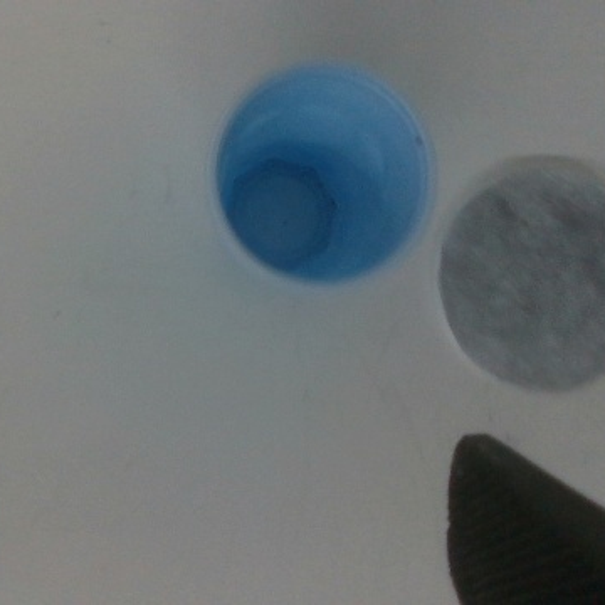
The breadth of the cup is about 2.7 inches.
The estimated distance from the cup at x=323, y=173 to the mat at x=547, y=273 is 3.9 inches.
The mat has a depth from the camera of 12.1 inches.
